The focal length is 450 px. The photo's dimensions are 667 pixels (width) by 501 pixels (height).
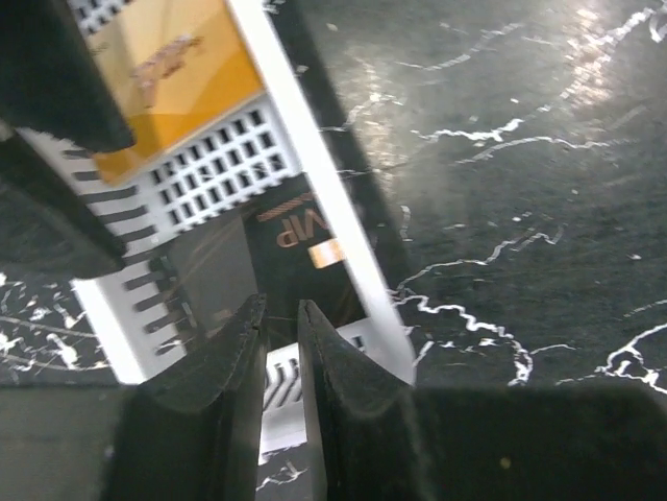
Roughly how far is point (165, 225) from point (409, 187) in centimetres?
10.4

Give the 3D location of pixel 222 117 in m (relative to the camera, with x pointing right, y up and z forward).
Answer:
(-0.041, 0.049, 0.164)

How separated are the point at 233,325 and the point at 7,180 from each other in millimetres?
59

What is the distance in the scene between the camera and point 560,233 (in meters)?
0.160

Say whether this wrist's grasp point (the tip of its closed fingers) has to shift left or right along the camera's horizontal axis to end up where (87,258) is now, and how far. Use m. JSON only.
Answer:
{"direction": "left", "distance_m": 0.038}

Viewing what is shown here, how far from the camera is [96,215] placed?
0.097 metres

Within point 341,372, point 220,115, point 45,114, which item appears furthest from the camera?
point 220,115

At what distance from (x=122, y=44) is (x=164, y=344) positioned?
0.393 feet

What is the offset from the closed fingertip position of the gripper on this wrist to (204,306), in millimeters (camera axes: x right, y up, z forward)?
(-39, -5, 44)

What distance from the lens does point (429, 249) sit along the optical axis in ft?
0.558

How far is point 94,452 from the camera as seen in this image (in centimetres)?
2.9

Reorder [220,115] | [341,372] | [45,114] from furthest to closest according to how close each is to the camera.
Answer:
[220,115] > [45,114] > [341,372]

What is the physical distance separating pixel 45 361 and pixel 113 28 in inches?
6.75

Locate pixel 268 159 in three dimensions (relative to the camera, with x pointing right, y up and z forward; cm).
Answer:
(-2.6, 3.5, 17.4)

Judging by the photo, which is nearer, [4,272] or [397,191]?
[397,191]

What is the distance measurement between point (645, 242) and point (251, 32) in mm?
140

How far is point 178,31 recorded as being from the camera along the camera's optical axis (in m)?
0.160

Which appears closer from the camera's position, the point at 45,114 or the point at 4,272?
the point at 45,114

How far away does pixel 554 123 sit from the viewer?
15.5cm

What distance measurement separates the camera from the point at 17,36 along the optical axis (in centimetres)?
10.8

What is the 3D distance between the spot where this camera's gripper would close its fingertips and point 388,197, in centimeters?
5.8

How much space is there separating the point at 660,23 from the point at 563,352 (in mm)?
107

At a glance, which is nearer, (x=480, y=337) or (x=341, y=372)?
(x=341, y=372)

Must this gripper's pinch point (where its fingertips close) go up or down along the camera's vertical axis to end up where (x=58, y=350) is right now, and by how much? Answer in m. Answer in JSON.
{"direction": "down", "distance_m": 0.033}

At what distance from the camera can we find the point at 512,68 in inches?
6.08

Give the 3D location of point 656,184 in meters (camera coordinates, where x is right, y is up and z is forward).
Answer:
(0.101, 0.021, 0.151)

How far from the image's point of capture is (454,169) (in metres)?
0.164
